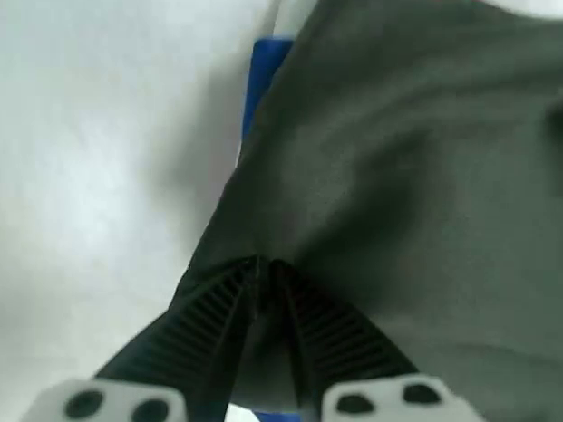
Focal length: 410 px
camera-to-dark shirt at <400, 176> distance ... 144 millimeters
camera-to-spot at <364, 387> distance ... 77 millimeters
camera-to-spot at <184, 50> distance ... 171 millimeters
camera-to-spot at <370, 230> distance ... 143 millimeters
